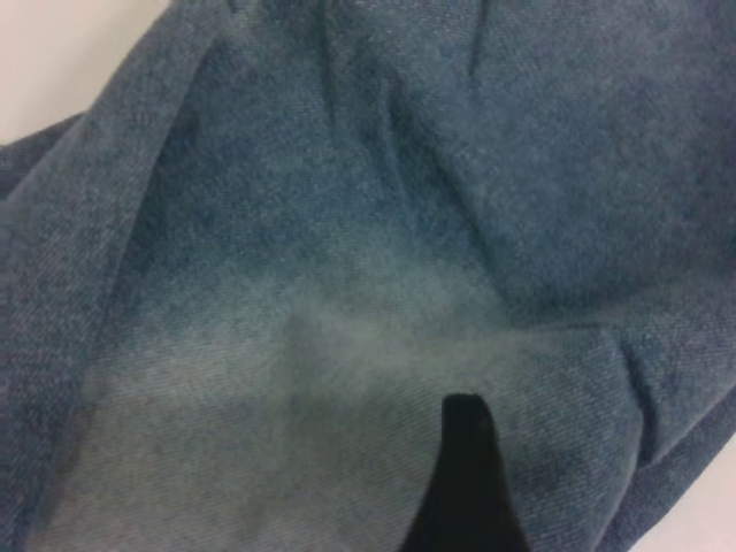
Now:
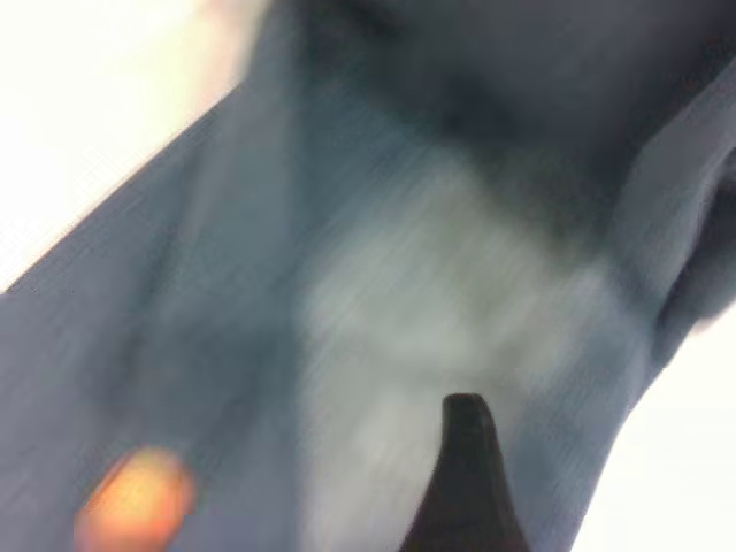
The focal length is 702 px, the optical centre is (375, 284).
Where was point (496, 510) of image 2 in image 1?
on the gripper
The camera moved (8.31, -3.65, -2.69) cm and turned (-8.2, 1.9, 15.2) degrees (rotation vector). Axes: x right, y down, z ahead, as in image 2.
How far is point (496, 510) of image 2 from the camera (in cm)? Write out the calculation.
In image 1: it moves with the camera, so can't triangulate
Depth by eye ≈ 9.0 cm
